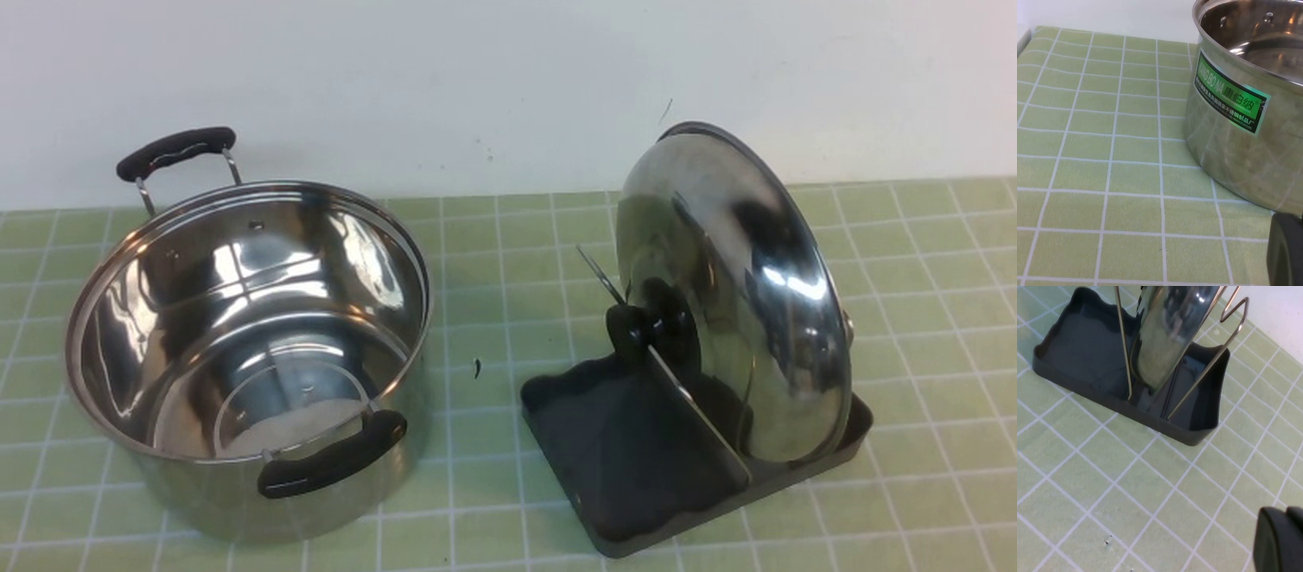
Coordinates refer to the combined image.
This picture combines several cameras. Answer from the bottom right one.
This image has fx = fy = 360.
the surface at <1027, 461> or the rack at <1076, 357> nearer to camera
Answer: The surface at <1027, 461>
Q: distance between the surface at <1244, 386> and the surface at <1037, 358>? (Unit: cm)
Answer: 27.0 cm
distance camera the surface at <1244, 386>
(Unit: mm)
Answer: 490 mm
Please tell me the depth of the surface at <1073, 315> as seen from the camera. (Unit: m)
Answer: 0.428 m
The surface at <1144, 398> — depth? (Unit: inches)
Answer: 16.2 in
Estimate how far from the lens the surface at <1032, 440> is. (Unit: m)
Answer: 0.328 m
